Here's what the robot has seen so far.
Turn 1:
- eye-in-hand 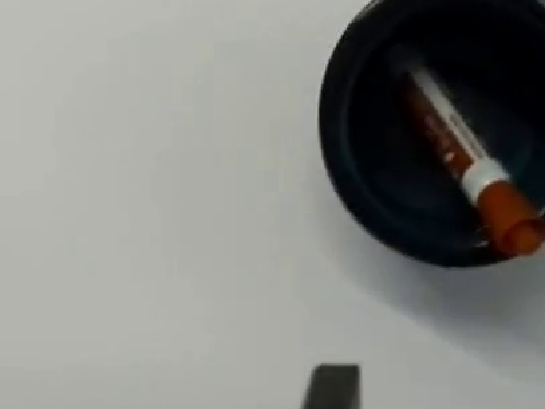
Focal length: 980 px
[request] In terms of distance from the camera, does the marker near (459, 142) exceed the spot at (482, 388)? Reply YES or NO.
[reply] NO.
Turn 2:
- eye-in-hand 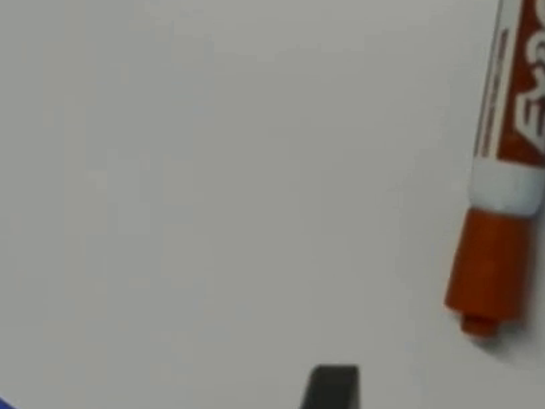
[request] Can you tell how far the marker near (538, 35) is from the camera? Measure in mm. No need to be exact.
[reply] 204
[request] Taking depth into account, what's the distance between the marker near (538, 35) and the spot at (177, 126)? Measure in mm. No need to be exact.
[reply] 96
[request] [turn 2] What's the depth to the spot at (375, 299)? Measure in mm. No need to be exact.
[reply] 236
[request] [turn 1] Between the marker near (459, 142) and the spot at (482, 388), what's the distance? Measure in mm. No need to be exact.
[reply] 134
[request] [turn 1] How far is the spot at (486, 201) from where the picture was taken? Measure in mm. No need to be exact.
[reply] 350
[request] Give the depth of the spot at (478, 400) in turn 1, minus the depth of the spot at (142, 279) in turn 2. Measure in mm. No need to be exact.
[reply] 183
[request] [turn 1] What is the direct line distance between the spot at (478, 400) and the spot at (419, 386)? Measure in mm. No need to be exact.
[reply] 28
